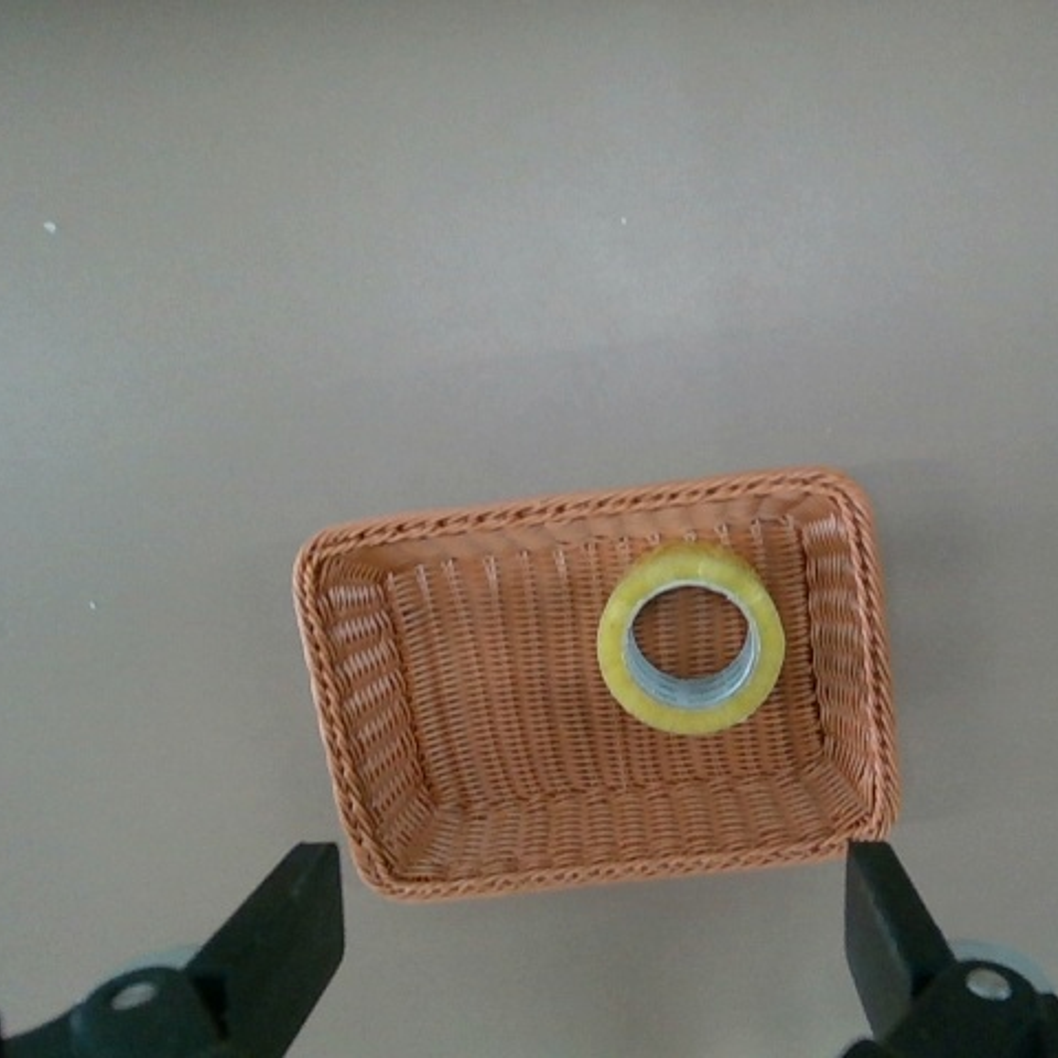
> Please tell me the depth of the basket as seen from the camera.
Estimated at 495 millimetres.
> How wide is the tape where the fingers would close on it?
I'd estimate 111 millimetres.
> Guess how far the tape is from the lens.
Approximately 508 millimetres.
